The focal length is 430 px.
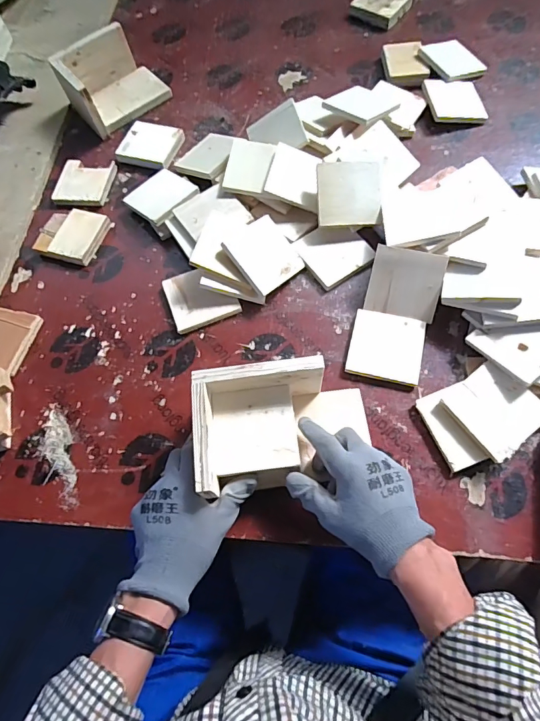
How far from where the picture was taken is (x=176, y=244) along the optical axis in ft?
2.133

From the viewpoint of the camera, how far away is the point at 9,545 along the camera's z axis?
118.6 cm

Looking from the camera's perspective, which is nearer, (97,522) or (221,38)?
(97,522)

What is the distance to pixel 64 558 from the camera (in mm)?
1259

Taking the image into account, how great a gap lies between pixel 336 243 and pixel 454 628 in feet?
1.562

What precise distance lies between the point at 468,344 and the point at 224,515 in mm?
352

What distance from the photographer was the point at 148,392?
1.818 feet

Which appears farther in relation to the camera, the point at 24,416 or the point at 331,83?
the point at 331,83

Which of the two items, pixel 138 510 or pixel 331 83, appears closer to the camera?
pixel 138 510

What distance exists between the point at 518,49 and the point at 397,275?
21.62 inches

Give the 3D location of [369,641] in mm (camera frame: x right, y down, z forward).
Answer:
(117, 328, 506)

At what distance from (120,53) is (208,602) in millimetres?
912

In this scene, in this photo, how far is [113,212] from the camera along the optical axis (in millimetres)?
689

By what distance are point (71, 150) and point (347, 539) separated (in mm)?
758

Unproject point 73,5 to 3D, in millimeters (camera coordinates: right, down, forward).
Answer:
(-418, -755, 920)

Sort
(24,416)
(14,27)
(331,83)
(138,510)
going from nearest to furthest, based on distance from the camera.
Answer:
(138,510) < (24,416) < (331,83) < (14,27)

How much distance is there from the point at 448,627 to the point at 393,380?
0.899 ft

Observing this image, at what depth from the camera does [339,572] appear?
0.588m

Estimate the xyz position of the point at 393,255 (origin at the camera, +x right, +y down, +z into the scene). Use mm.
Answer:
(158, -134, 555)

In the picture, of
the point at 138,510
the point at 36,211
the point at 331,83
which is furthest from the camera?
the point at 331,83

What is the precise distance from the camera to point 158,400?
0.548 metres

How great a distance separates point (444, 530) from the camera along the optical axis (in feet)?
1.551

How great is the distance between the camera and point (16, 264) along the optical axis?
65.7 cm
